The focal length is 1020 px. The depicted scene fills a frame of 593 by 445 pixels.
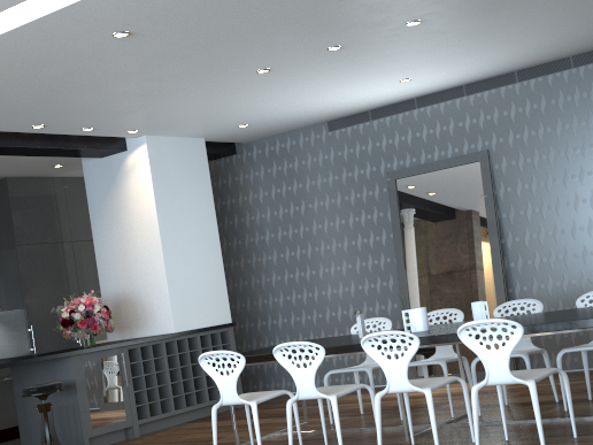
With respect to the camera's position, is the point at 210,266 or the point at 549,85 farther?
the point at 210,266

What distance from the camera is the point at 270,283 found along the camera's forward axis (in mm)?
11959

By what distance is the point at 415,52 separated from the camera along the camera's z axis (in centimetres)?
858

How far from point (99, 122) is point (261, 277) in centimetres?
330

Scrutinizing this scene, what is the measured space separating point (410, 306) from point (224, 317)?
2029mm

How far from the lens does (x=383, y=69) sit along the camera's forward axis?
29.8 feet

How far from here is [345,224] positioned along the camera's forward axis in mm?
11323

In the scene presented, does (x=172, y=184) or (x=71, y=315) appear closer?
(x=71, y=315)

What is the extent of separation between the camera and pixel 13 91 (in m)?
7.79

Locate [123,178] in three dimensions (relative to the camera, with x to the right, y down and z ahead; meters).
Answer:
(-1.82, -0.46, 10.76)

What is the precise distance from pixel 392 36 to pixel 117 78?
84.4 inches

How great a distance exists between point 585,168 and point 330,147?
2.93 metres

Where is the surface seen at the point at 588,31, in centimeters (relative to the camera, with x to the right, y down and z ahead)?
(251, -164, 882)

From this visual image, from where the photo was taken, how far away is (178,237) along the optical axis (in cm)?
1071

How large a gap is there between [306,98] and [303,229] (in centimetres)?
219

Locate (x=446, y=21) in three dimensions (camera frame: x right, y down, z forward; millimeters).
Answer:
(1122, -1503, 7680)

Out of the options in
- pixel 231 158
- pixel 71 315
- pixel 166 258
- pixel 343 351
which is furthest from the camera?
pixel 231 158

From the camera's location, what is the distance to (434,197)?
10.6m

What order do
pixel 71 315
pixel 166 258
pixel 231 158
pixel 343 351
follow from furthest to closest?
pixel 231 158 > pixel 166 258 > pixel 71 315 > pixel 343 351

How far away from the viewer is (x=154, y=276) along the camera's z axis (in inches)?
415

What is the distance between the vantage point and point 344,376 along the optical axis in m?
11.4

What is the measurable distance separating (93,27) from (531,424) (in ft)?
13.1

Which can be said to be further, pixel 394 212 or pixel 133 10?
pixel 394 212
